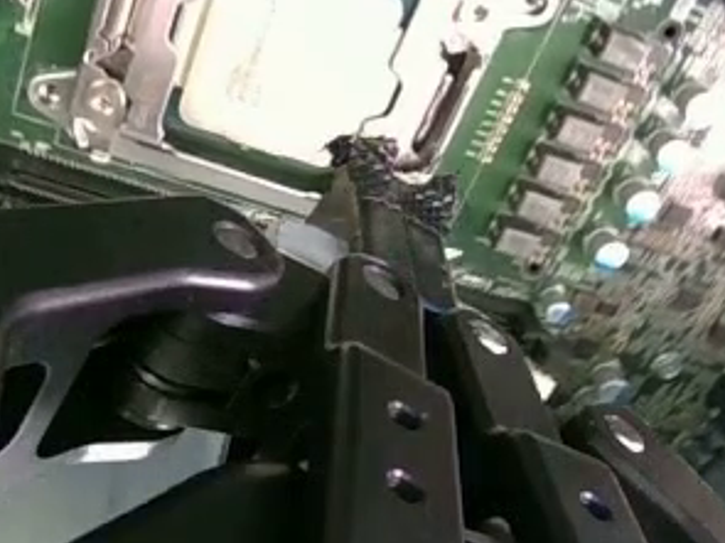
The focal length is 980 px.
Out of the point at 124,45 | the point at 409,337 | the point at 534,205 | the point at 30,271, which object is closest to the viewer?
the point at 30,271

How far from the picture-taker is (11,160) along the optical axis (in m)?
0.219

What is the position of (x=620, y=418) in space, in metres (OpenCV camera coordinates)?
(0.032, 0.019, 0.124)

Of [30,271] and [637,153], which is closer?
[30,271]

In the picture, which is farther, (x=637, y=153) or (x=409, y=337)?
(x=637, y=153)

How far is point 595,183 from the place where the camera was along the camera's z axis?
24.0 cm

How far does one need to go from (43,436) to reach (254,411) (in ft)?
0.082

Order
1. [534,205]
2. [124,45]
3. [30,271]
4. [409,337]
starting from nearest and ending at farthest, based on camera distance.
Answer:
[30,271]
[409,337]
[124,45]
[534,205]

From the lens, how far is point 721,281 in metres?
0.259

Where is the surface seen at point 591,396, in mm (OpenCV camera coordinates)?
(62, 34, 271)

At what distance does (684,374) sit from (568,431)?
170 mm

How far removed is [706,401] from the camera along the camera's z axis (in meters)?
0.279

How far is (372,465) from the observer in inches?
3.25

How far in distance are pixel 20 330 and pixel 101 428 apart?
2.3 cm

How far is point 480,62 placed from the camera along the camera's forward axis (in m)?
0.216

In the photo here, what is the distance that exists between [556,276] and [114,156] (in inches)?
4.51

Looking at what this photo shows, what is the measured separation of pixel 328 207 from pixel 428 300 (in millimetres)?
34

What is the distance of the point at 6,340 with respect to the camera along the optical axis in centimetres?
8.0

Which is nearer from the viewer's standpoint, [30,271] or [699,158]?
[30,271]

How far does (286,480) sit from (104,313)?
0.080 ft

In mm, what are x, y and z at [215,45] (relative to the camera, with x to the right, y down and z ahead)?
(-31, -48, 205)

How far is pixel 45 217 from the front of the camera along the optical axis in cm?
9.7

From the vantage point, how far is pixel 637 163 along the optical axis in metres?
0.237
